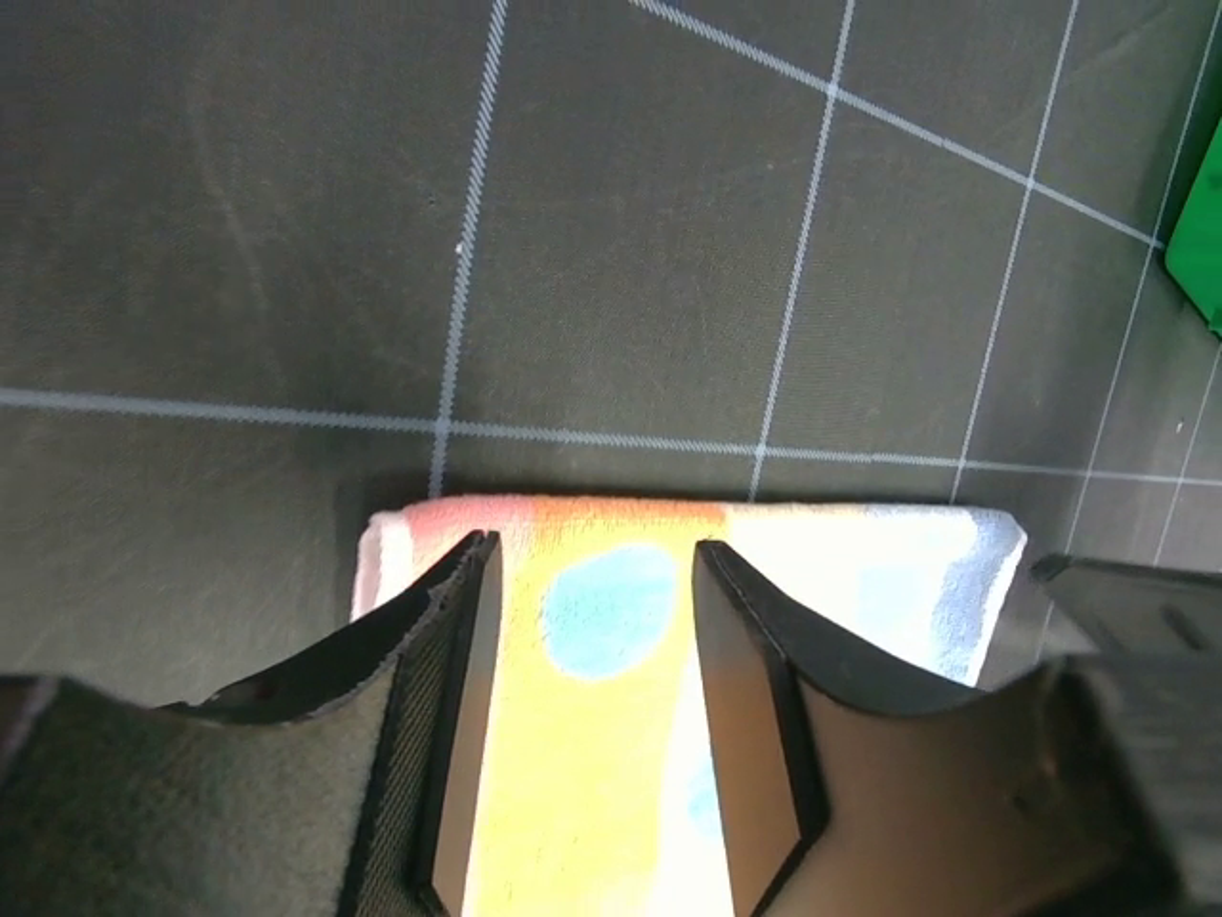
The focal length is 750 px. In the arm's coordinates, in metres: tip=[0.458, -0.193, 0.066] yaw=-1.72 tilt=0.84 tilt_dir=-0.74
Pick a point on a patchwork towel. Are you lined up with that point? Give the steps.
Patchwork towel: pixel (596, 816)
Going straight down, the gripper lands at: (507, 506)
Error right in the image ≈ 0.027 m
Error up in the image ≈ -0.101 m
Image right, in the arm's axes = (cos(yaw), sin(yaw)) = (cos(-1.72), sin(-1.72)) = (-0.149, -0.989)
Image up, in the arm's axes = (-sin(yaw), cos(yaw)) = (0.989, -0.149)
Move = error right × image right + error up × image up = 0.027 × (-0.149, -0.989) + (-0.101) × (0.989, -0.149) = (-0.104, -0.012) m
Target = tip + move = (0.458, -0.193) + (-0.104, -0.012) = (0.354, -0.205) m
Distance to move = √((-0.104)² + (-0.012)²) = 0.105 m
Lined up (within 0.02 m)? 0.105 ≥ 0.02, so no
